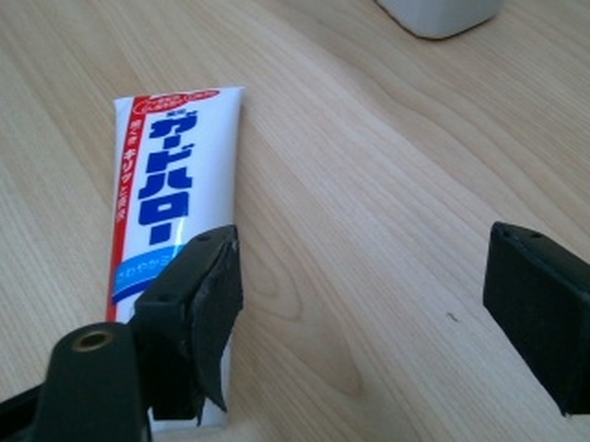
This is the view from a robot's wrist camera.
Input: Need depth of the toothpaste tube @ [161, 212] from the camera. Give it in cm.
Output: Estimated at 14.7 cm.
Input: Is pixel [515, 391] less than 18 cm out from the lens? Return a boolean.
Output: True
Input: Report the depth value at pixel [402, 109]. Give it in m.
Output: Its depth is about 0.205 m.
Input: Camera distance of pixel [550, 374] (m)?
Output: 0.072 m, roughly.
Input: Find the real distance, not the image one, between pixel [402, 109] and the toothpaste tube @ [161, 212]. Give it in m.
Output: Best guess: 0.131 m.
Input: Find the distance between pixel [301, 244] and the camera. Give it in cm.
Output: Roughly 17.4 cm.
